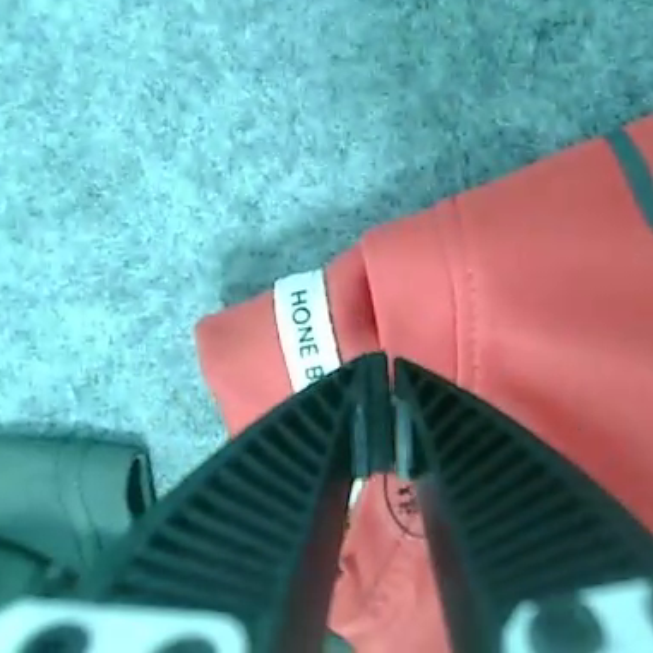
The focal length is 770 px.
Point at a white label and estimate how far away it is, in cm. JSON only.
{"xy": [305, 331], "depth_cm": 15.0}
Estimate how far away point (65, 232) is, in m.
0.167
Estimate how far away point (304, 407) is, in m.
0.113
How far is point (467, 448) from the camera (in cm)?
10.5
